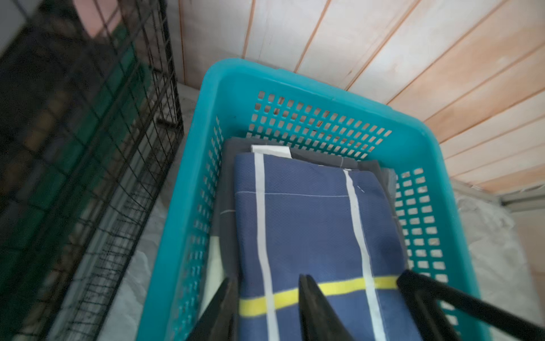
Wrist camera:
Prompt: Depth-wise, which is further back, the basket near (295, 79) or the spot at (271, 43)?
Response: The spot at (271, 43).

Prompt: What depth would a depth sensor at the camera report for the pillowcase near (309, 230)?
Response: Roughly 16.1 cm.

Prompt: Give me the depth of the spot at (407, 38).
Response: Roughly 19.7 cm.

Prompt: What depth does the camera see the spot at (150, 250) at?
Response: Roughly 19.8 cm.

